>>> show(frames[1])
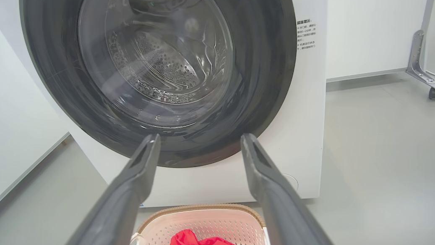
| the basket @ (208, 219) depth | 18.6 inches. |
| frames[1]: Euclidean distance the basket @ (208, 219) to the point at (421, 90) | 43.4 inches. |
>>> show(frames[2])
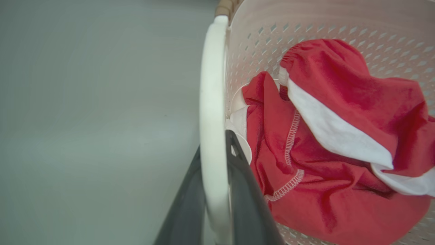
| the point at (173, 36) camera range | 14.6 inches. |
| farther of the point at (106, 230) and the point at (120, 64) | The point at (120, 64). |
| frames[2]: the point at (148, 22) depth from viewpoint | 14.3 inches. |
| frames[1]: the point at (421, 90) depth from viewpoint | 37.0 inches. |
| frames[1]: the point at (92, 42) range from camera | 16.4 inches. |
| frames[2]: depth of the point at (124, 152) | 12.8 inches. |
